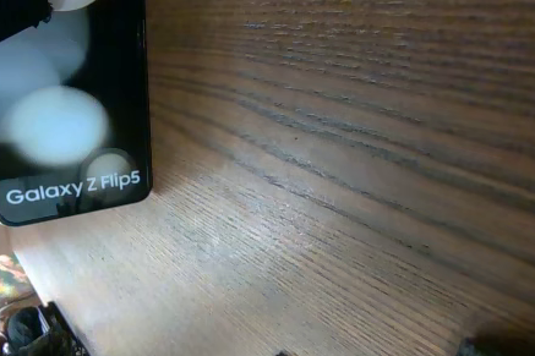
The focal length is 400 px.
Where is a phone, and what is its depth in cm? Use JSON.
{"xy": [54, 86], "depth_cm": 16.9}
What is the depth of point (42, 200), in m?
0.188
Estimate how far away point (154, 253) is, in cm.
23.3
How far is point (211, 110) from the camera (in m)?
0.156
